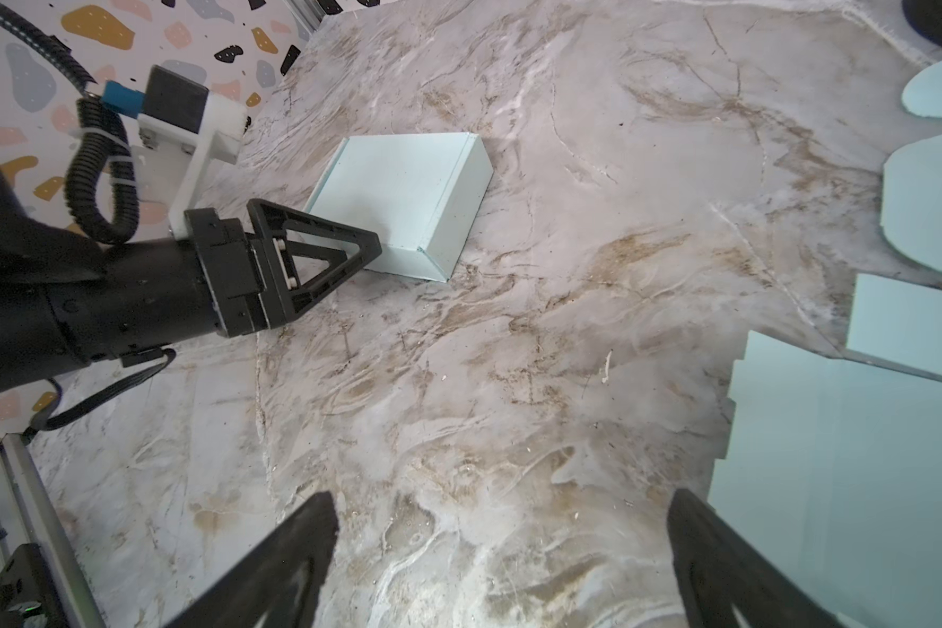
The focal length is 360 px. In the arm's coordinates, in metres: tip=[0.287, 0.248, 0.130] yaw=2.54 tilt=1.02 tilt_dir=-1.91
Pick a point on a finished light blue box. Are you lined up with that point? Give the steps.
Finished light blue box: at (404, 186)
Going straight down, the gripper lands at: (581, 510)
Offset right in the image: about -0.106 m
Offset up in the image: about 0.212 m
Image right, in the arm's axes = (cos(yaw), sin(yaw)) = (cos(2.54), sin(2.54)) = (-0.824, 0.566)
Image up, in the arm's axes = (-sin(yaw), cos(yaw)) = (-0.566, -0.824)
Move = offset right * image right + offset up * image up = -0.106 * (-0.824, 0.566) + 0.212 * (-0.566, -0.824) = (-0.033, -0.235) m
Target = tip + move = (0.287, 0.248) + (-0.033, -0.235) = (0.254, 0.013) m
Distance to move = sqrt((-0.033)^2 + (-0.235)^2) = 0.237 m
Lined up (within 0.02 m)? 0.237 >= 0.02, so no
